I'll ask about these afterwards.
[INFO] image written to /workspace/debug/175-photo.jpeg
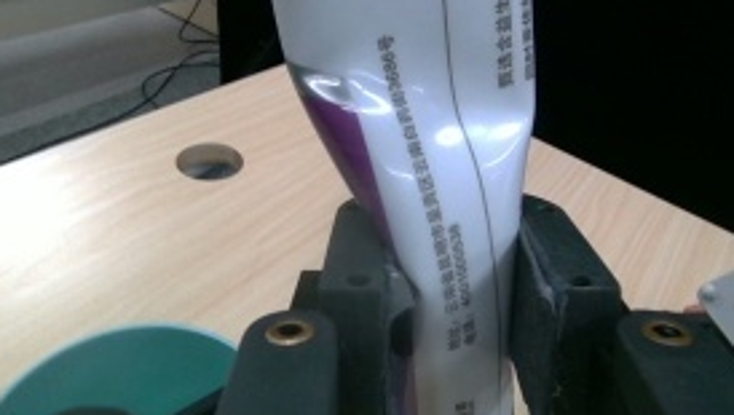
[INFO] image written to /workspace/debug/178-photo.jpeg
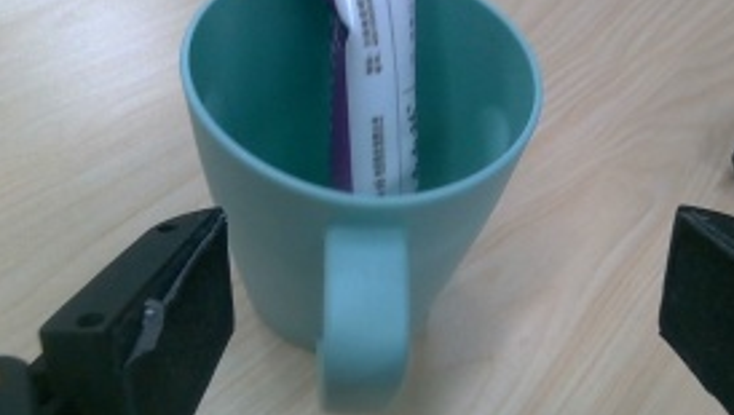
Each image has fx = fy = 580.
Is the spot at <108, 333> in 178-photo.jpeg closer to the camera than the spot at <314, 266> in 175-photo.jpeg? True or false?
True
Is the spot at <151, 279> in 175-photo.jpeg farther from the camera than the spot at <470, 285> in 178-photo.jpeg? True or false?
True
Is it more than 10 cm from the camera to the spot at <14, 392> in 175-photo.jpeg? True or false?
True
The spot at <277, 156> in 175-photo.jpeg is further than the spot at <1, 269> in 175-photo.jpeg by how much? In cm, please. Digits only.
12.7
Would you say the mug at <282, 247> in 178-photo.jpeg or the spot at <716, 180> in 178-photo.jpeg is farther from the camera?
spot at <716, 180> in 178-photo.jpeg
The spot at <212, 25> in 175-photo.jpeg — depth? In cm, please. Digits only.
203.6
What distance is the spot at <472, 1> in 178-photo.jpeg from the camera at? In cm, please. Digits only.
15.9
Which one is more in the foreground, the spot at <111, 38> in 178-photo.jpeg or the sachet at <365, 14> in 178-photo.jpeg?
sachet at <365, 14> in 178-photo.jpeg
